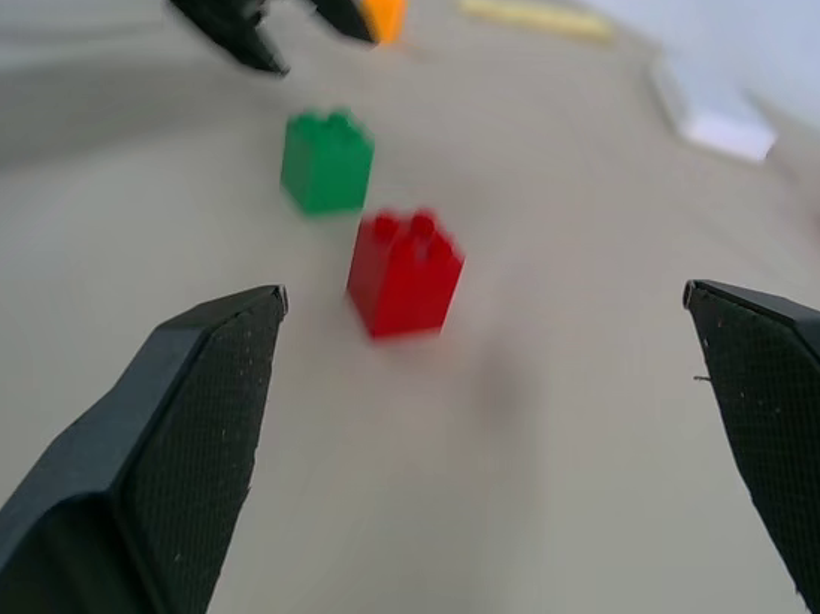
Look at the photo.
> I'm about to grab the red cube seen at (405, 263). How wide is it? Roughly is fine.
About 4 centimetres across.
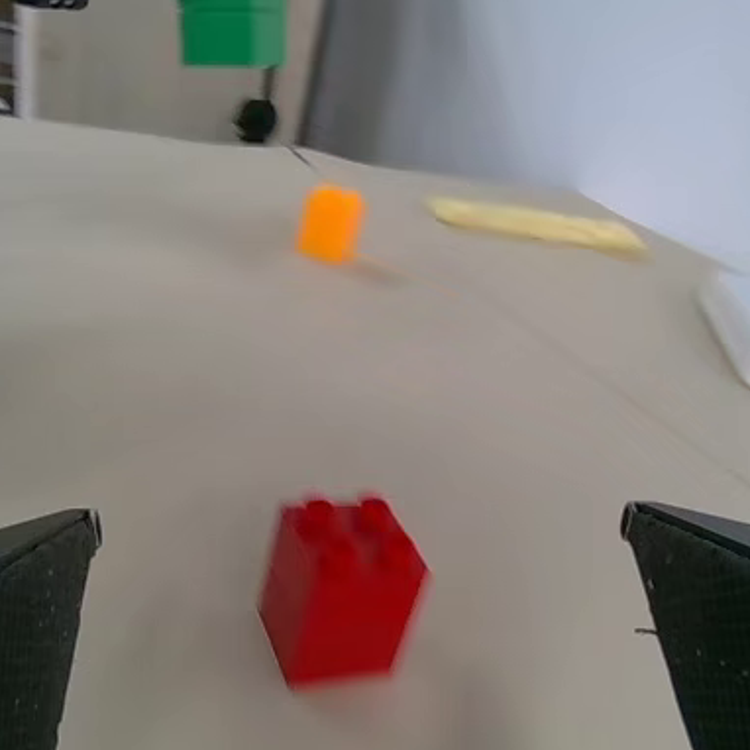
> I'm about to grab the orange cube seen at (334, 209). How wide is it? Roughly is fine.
About 4 centimetres across.
